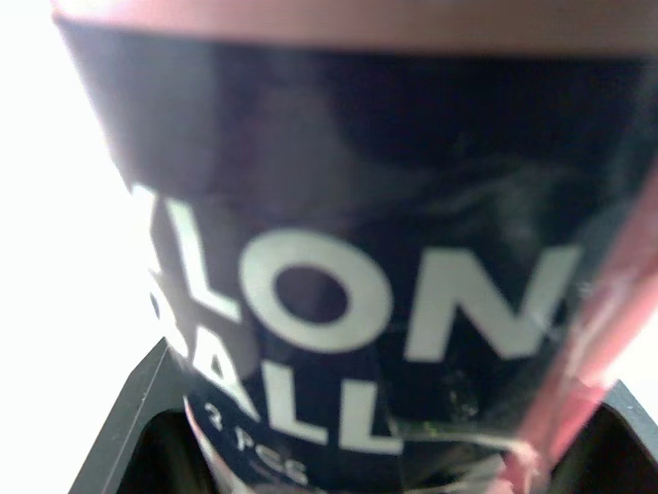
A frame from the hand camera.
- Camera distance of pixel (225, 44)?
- Its depth is about 3.3 cm.
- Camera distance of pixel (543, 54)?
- Its depth is about 3.1 cm.
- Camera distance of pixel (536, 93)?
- Its depth is about 3.3 cm.
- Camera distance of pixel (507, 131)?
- Its depth is about 3.4 cm.
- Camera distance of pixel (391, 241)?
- Its depth is about 3.9 cm.
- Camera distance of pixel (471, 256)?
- Its depth is about 3.9 cm.
